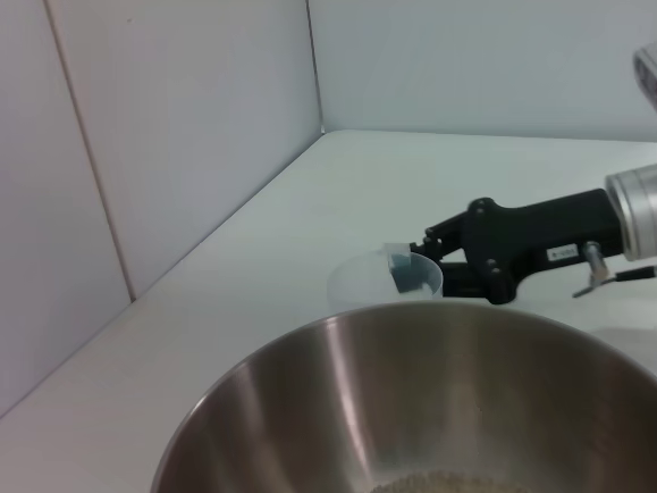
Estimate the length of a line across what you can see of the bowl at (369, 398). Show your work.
Physical span ≈ 9.3 cm
Opposite edges: (438, 301), (438, 473)
Span in the image = 473 - 301 = 172 px
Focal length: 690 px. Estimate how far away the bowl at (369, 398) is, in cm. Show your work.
Distance from the camera = focal length · physical span / span in the image = 690 · 9.3 / 172 = 37.3 cm
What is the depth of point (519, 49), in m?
0.766
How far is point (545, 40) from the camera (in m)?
0.753
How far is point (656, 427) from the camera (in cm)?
30.0
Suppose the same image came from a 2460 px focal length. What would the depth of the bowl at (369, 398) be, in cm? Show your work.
Distance from the camera = focal length · physical span / span in the image = 2460 · 9.3 / 172 = 133.0 cm
